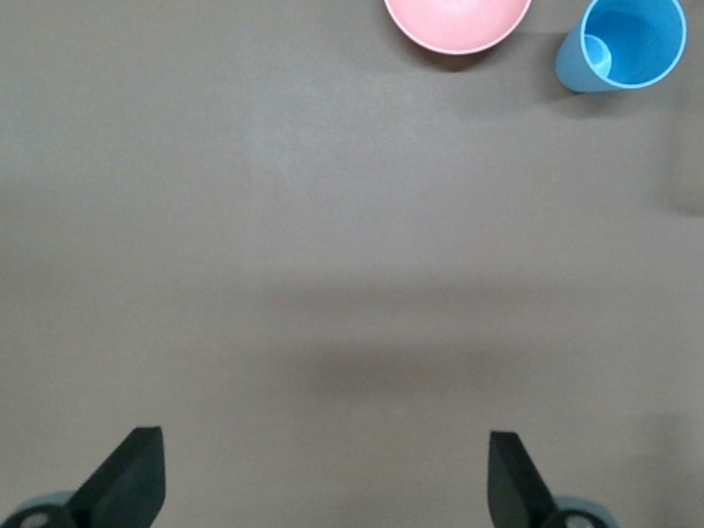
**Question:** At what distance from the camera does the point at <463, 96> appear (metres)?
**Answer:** 0.534 m

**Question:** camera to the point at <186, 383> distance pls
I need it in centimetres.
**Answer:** 58.7 cm

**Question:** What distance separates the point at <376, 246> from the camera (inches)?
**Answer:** 22.0 in

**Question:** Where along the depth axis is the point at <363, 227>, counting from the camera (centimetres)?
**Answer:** 55.6 cm

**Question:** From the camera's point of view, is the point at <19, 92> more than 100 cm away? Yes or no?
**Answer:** No

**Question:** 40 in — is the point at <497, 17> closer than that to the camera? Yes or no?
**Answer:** Yes

